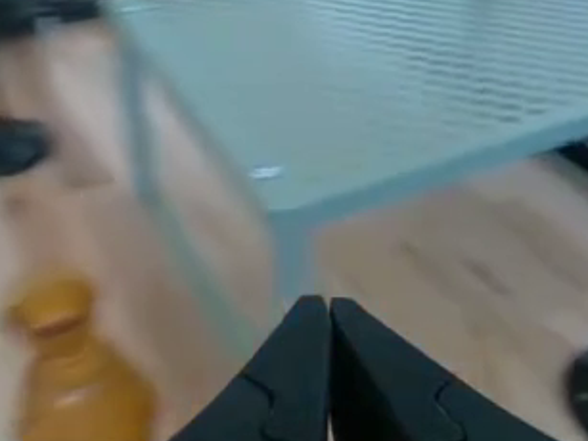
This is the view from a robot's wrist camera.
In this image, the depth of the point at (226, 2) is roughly 14.0 inches.
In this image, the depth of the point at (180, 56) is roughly 11.9 inches.
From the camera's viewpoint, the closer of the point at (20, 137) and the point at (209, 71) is the point at (209, 71).
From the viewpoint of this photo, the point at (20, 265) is 14.9 inches away.
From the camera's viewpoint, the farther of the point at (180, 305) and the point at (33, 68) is the point at (33, 68).
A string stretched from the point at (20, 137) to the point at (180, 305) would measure 8.1 inches.
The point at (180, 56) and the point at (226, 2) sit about 2.8 inches from each other.
